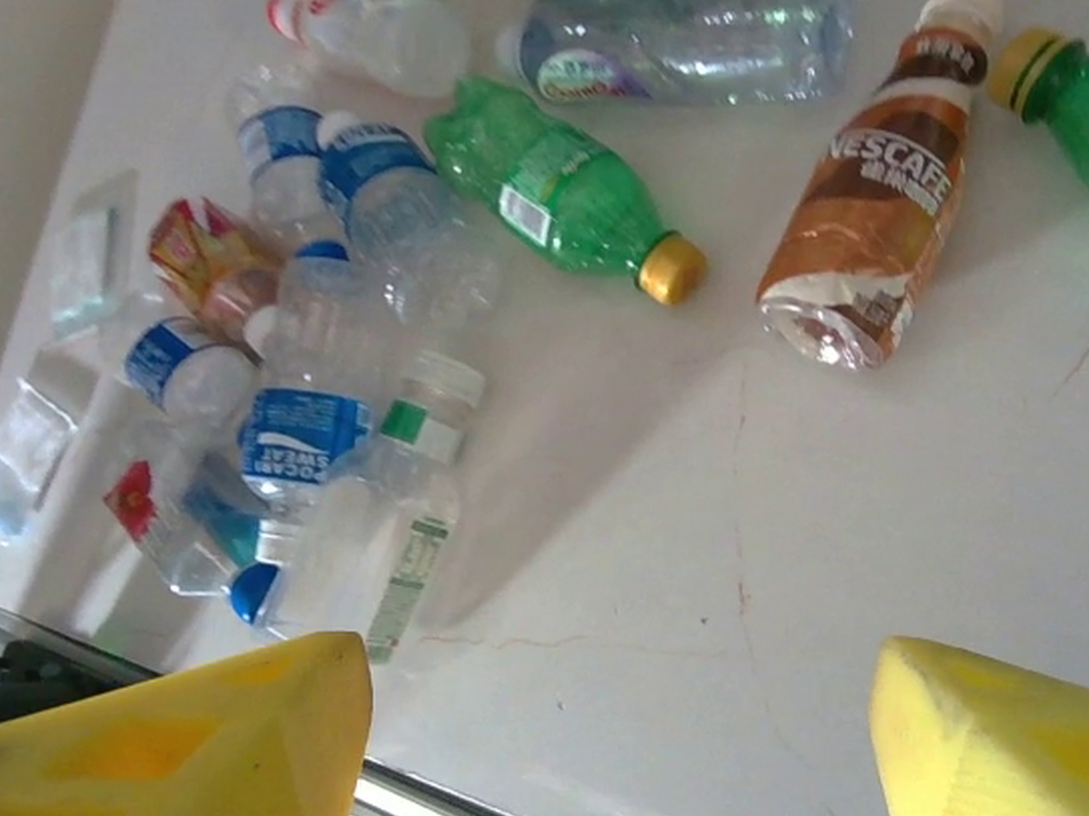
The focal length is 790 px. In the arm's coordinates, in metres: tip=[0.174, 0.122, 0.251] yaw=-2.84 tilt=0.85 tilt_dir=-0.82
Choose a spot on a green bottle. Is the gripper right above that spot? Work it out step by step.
Green bottle: at (554, 191)
Going straight down, the gripper lands at: (893, 633)
Error right in the image ≈ -0.123 m
Error up in the image ≈ 0.190 m
Image right, in the arm's axes = (cos(yaw), sin(yaw)) = (cos(-2.84), sin(-2.84)) = (-0.955, -0.297)
Image up, in the arm's axes = (-sin(yaw), cos(yaw)) = (0.297, -0.955)
Move = error right × image right + error up × image up = -0.123 × (-0.955, -0.297) + 0.190 × (0.297, -0.955) = (0.174, -0.145) m
Goal = tip + move = (0.174, 0.122) + (0.174, -0.145) = (0.348, -0.023) m
Length of the move = √(0.174² + (-0.145)²) = 0.226 m
Lined up (within 0.02 m)? 0.226 ≥ 0.02, so no
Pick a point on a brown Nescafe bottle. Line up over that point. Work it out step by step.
Brown Nescafe bottle: at (865, 231)
Going straight down, the gripper lands at: (893, 633)
Error right in the image ≈ 0.010 m, after correcting for the viewing angle (in raw pixels, the point is left of the landing spot)
Error up in the image ≈ 0.139 m
Image right, in the arm's axes = (cos(yaw), sin(yaw)) = (cos(-2.84), sin(-2.84)) = (-0.955, -0.297)
Image up, in the arm's axes = (-sin(yaw), cos(yaw)) = (0.297, -0.955)
Move = error right × image right + error up × image up = 0.010 × (-0.955, -0.297) + 0.139 × (0.297, -0.955) = (0.032, -0.136) m
Goal = tip + move = (0.174, 0.122) + (0.032, -0.136) = (0.206, -0.014) m
Length of the move = √(0.032² + (-0.136)²) = 0.140 m
Already lined up (within 0.02 m)? 0.140 ≥ 0.02, so no
